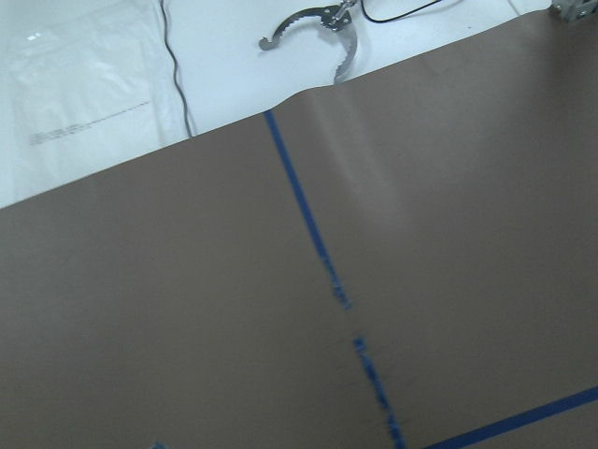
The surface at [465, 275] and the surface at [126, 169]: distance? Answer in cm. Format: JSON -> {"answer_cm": 40.5}
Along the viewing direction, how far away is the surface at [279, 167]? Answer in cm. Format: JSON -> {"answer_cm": 50.1}
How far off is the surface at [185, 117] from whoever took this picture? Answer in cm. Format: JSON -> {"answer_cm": 67.1}
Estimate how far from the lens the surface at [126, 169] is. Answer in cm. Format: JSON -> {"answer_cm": 52.8}
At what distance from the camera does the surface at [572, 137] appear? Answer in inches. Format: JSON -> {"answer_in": 18.2}
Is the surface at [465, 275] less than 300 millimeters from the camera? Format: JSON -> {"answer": false}
